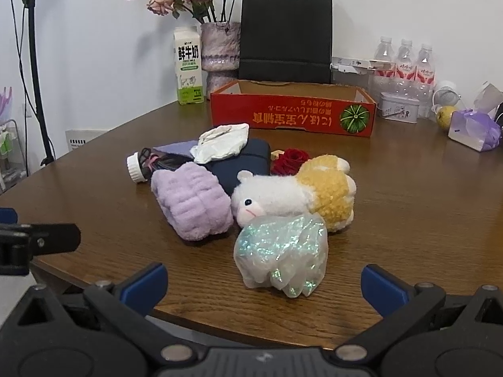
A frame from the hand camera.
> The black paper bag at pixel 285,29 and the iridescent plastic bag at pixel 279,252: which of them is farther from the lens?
The black paper bag lies farther out.
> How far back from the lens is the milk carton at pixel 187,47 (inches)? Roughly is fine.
It's 29 inches away.
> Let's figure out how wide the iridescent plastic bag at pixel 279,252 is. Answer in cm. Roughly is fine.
The iridescent plastic bag at pixel 279,252: about 6 centimetres.
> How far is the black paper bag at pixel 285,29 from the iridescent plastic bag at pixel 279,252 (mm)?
Straight line: 699 millimetres.
